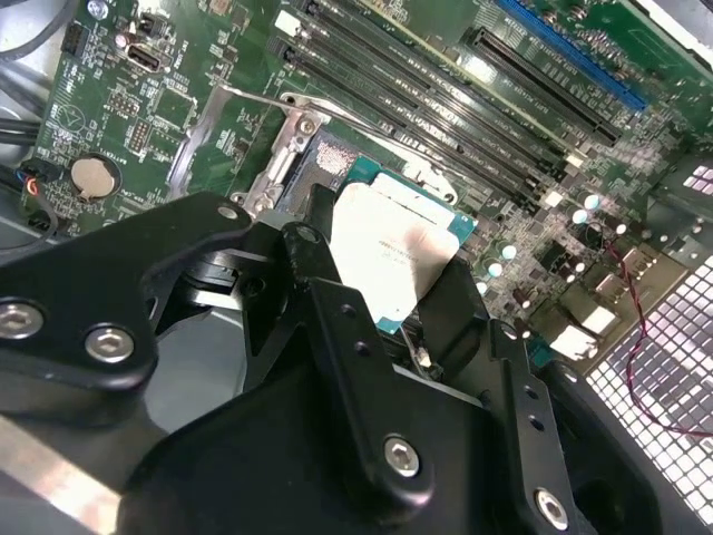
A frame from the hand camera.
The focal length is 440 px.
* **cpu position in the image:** (399,240)
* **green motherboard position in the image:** (167,105)
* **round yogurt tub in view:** false
